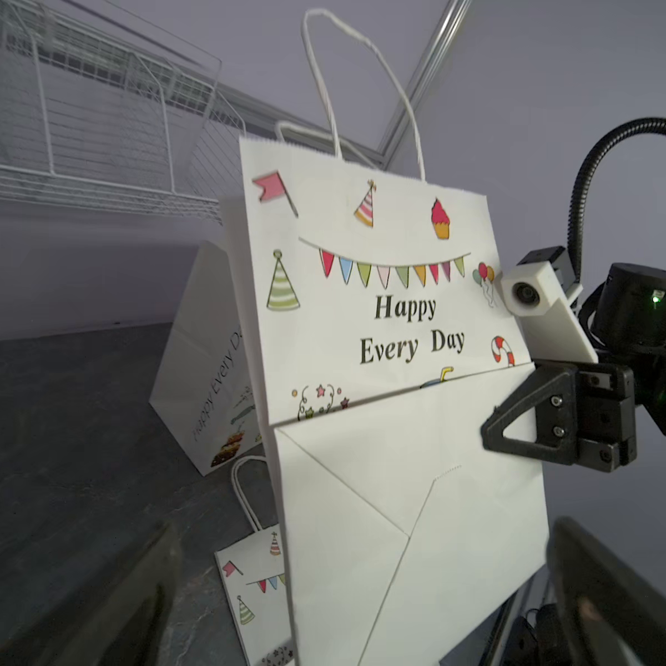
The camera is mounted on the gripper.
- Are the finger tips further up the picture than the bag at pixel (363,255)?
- no
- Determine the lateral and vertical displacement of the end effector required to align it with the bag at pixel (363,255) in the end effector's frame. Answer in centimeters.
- right 0.5 centimeters, up 2.8 centimeters
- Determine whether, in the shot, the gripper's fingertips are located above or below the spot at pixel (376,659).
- above
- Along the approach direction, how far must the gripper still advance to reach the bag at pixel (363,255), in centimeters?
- 14.0 centimeters
